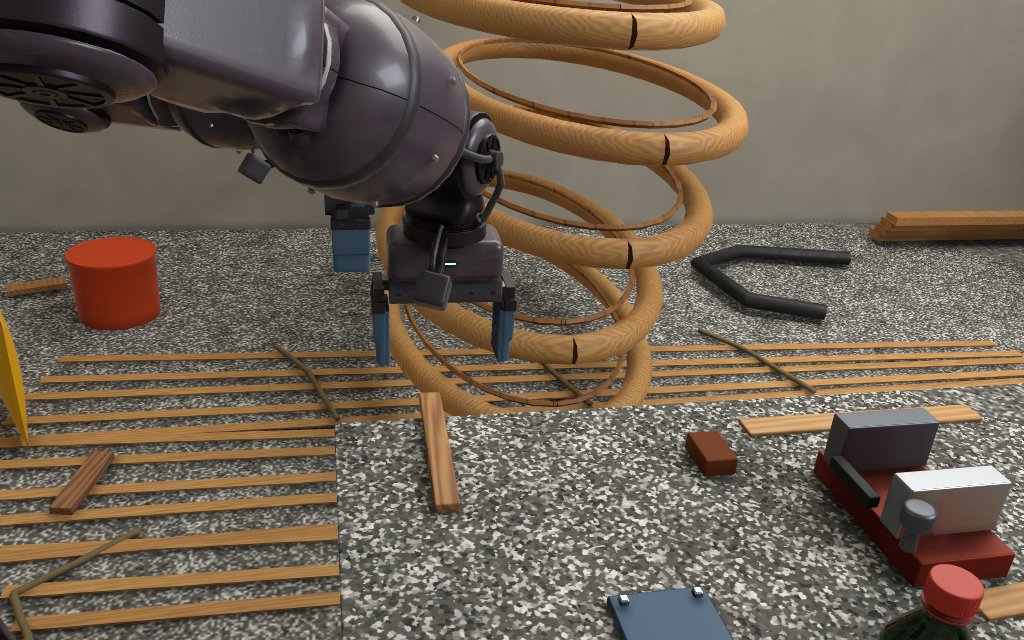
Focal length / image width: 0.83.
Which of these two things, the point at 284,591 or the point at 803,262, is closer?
the point at 284,591

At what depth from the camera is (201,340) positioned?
2664 millimetres

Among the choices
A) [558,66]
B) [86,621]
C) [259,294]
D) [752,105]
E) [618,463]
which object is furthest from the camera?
[752,105]

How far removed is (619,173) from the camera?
12.455ft

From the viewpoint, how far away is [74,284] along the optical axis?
2.648 m

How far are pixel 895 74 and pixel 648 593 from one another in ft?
12.542

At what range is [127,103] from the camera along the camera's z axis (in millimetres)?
945

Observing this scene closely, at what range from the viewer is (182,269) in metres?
3.151

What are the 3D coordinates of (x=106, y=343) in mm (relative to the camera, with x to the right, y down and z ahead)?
(-1239, 72, 2610)

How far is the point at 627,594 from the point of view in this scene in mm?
658

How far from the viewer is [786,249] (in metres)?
3.554

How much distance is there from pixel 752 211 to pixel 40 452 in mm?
3102

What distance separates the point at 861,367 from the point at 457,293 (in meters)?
2.352

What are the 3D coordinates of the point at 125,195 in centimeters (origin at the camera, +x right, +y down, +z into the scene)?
(-154.2, -49.7, 340.9)

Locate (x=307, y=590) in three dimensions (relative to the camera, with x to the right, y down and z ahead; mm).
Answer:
(-415, 549, 1732)

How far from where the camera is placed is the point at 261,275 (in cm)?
314.6

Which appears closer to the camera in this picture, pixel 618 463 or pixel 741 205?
pixel 618 463

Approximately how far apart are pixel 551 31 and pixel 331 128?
123.5 centimetres

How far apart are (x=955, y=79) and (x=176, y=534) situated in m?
3.800

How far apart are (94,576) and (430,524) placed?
1.313 metres

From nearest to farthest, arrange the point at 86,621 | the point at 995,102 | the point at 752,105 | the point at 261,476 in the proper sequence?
the point at 86,621 < the point at 261,476 < the point at 752,105 < the point at 995,102

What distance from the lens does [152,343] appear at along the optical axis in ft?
8.620

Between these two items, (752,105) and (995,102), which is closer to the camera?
(752,105)
